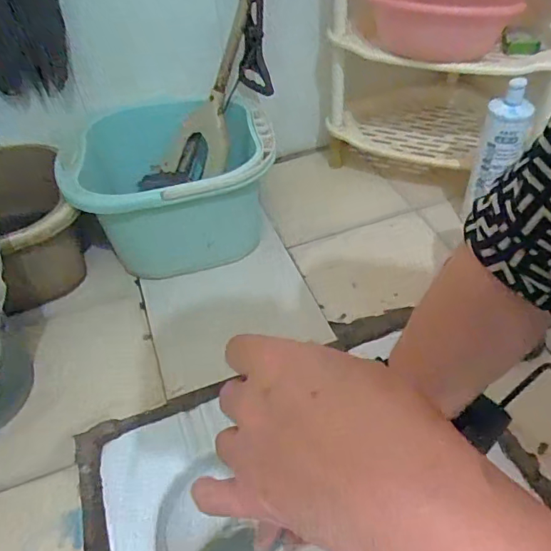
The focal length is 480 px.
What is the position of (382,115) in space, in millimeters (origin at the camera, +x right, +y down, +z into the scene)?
(270, -402, 1220)

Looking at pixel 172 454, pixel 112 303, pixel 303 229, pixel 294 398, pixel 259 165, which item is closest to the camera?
pixel 294 398

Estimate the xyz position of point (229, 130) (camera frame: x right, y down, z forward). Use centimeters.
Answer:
(-9.5, -30.1, 100.4)

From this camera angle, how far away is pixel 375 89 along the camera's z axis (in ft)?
4.046

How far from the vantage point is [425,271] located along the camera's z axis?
918mm

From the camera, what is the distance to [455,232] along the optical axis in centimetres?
97.2

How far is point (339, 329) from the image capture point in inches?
33.70

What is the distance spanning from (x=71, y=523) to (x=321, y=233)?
2.226 ft

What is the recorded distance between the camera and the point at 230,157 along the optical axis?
1.041 meters

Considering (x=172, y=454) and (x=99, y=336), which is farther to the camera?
(x=99, y=336)

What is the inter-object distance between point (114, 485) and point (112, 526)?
5.9 centimetres

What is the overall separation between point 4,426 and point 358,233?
2.413ft

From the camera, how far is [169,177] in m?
1.022

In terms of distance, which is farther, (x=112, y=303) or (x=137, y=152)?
(x=137, y=152)

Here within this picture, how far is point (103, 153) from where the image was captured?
3.422ft

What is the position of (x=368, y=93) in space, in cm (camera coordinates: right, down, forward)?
(23.8, -46.5, 123.4)

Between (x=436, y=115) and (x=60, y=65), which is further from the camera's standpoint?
(x=436, y=115)

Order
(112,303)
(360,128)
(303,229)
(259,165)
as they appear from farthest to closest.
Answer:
(360,128)
(303,229)
(112,303)
(259,165)

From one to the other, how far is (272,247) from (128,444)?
1.493ft

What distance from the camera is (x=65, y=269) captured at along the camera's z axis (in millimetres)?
917

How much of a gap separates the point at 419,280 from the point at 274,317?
282 millimetres

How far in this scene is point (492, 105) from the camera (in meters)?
0.864

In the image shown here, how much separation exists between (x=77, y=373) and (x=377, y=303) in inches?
21.21
